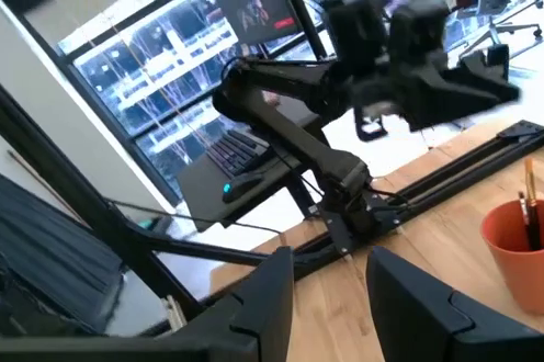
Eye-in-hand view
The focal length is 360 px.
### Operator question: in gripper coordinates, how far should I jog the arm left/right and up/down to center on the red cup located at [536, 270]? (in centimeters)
right: 23.2 cm, then down: 14.4 cm

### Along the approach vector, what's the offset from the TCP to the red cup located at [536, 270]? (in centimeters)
21.9 cm

